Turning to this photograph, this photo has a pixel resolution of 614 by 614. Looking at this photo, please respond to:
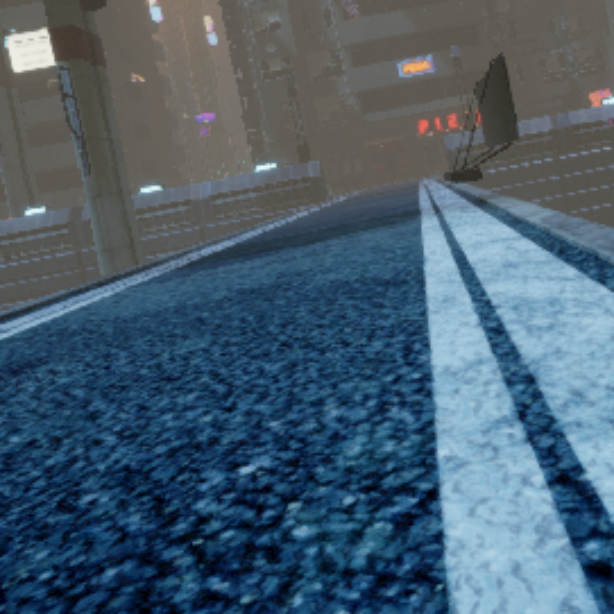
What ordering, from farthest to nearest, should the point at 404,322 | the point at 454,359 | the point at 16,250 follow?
the point at 16,250 → the point at 404,322 → the point at 454,359

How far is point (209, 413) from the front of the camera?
87.9 inches

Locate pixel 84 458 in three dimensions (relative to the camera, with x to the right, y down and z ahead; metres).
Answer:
(-0.54, 0.37, 2.11)

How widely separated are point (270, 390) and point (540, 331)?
834mm

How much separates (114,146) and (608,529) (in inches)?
1031

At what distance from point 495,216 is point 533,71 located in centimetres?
4299

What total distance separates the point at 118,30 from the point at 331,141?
63.9 ft

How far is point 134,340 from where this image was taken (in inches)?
154

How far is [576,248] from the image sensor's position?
370cm

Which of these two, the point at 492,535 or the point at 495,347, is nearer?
the point at 492,535

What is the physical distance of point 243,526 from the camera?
143cm

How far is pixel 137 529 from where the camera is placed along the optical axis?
5.10ft

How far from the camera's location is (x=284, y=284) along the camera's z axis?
16.0 ft

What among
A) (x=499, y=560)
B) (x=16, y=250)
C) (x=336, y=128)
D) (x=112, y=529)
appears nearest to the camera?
(x=499, y=560)

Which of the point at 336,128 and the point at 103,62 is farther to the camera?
the point at 336,128

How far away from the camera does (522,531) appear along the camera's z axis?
1.12 metres

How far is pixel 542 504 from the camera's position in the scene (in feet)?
3.87

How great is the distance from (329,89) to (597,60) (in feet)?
59.6

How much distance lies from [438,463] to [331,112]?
48.2 metres

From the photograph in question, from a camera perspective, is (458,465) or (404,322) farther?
(404,322)

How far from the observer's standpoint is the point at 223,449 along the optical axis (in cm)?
188

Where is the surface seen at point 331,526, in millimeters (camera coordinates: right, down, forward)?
(56, 362, 1324)

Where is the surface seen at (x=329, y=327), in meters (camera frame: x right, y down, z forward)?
(0.11, 0.07, 3.07)
